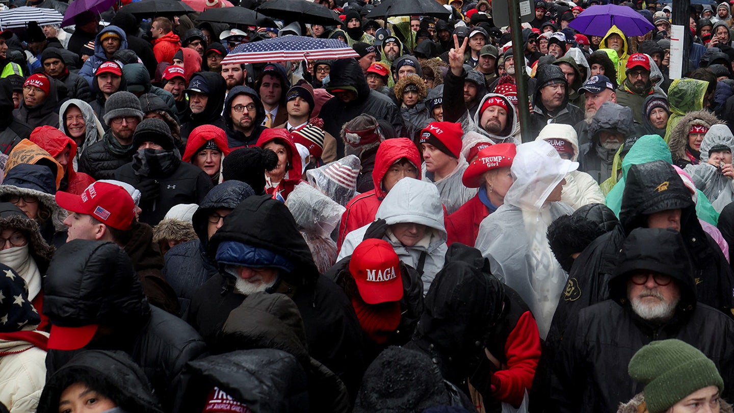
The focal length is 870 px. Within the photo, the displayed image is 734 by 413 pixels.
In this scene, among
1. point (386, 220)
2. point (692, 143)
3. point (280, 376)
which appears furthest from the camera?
point (692, 143)

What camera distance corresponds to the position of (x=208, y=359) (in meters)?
2.74

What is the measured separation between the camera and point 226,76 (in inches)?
390

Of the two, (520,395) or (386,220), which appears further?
(386,220)

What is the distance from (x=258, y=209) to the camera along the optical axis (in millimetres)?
3904

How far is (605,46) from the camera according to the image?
1391 cm

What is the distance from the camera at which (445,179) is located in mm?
6395

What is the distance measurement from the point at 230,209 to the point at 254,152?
962mm

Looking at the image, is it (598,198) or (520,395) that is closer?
(520,395)

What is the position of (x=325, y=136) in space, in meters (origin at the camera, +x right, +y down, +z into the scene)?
(-0.38, -0.64, 8.07)

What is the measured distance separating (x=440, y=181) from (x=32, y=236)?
288 centimetres

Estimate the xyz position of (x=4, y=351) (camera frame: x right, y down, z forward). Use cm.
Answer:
(-156, 62, 376)

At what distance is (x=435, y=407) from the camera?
8.40 feet

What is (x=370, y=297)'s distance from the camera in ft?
14.0

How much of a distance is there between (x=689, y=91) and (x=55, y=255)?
7.85 m

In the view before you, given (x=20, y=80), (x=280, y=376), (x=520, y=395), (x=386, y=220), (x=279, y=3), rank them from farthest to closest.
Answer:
1. (x=279, y=3)
2. (x=20, y=80)
3. (x=386, y=220)
4. (x=520, y=395)
5. (x=280, y=376)

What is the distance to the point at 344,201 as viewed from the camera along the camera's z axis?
6.61 meters

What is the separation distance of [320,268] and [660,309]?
245 cm

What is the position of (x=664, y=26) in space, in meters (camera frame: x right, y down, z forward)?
(6.55, -3.97, 19.22)

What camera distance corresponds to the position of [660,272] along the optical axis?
3510 mm

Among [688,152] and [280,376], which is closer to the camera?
[280,376]

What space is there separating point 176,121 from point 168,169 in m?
1.68

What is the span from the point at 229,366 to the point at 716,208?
510 cm
